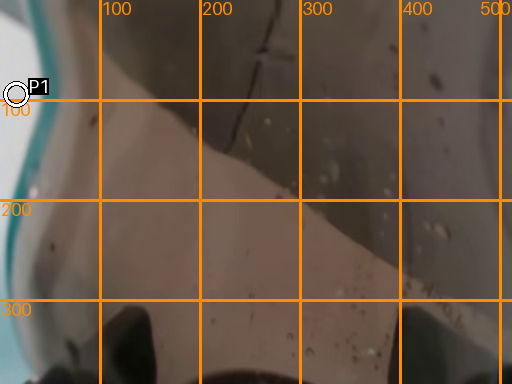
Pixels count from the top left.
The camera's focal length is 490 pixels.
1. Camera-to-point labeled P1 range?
Approximately 33.7 centimeters
